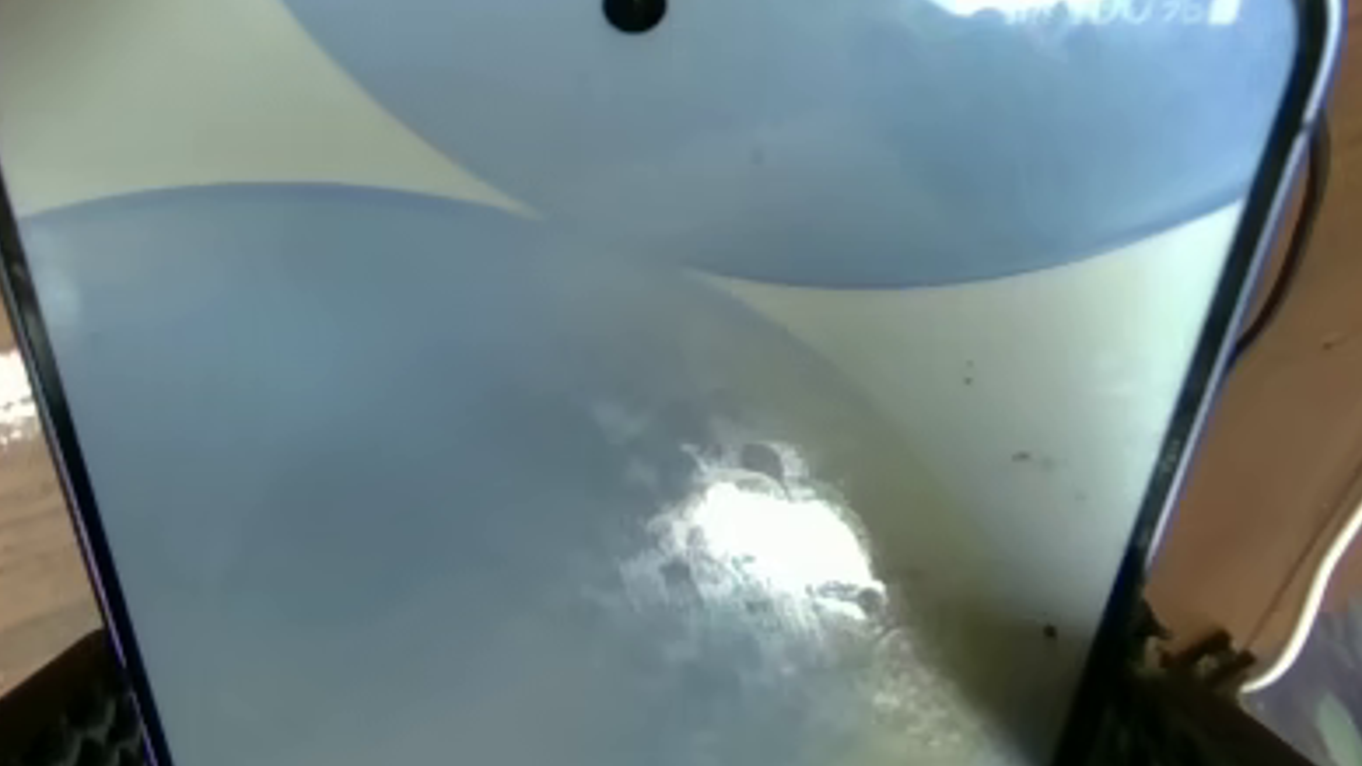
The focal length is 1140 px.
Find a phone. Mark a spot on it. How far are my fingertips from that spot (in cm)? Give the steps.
Where the fingertips would meet: at (555, 695), depth: about 9.5 cm
Phone: at (628, 250), depth: about 6.6 cm
Ahead = object depth - fingertip depth = 6.6 - 9.5 = -2.9 cm
Right of the fingertips: about 0.5 cm
Down from the fingertips: about -3.6 cm
Straight-line distance = sqrt(ahead^2 + right^2 + down^2) = sqrt((-2.9)^2 + 0.5^2 + (-3.6)^2) = 4.6 cm
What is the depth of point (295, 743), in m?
0.09
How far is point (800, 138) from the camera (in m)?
0.06
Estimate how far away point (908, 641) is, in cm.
8.1
